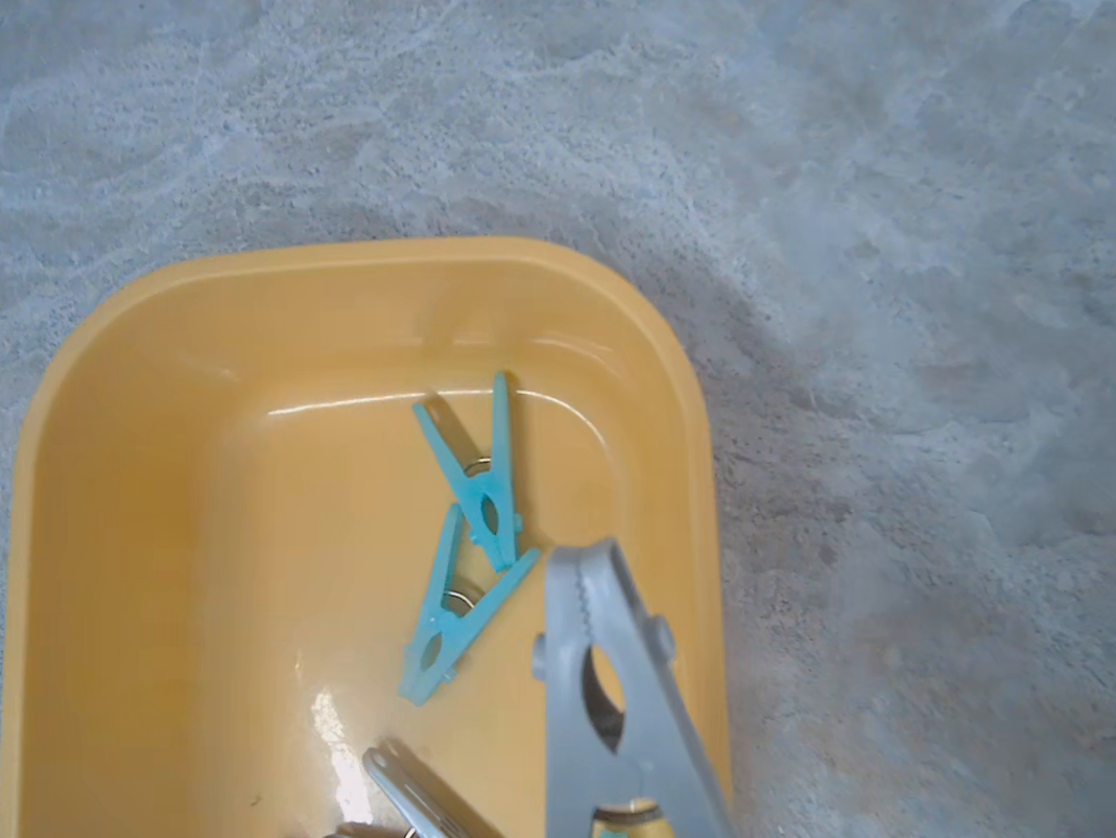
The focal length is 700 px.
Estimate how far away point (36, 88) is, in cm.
25.7
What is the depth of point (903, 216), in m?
0.229
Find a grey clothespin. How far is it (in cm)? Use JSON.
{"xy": [612, 776], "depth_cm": 8.7}
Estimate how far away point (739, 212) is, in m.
0.233
